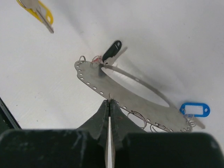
How far does the blue key at <195, 109> extend at its longest?
47mm
Let me know the depth of the blue key at <195, 109>.
249mm
How wide does the blue key at <195, 109> measure?
23mm
